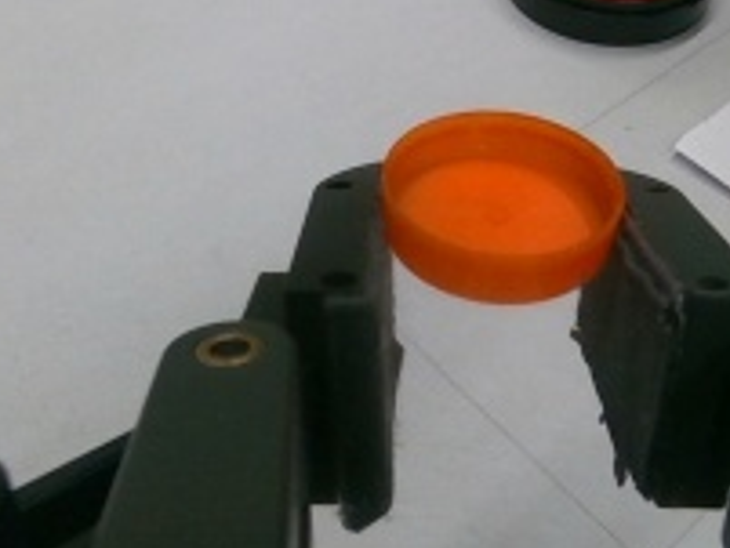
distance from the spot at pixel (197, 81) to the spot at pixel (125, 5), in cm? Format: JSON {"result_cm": 5}
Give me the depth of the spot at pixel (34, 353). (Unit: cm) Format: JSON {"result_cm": 18}
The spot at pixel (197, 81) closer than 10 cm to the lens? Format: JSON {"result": false}
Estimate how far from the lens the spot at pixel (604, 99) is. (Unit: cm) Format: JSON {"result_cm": 23}
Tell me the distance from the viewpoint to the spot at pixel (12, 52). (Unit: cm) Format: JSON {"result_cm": 25}
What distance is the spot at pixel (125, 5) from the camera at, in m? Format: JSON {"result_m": 0.26}
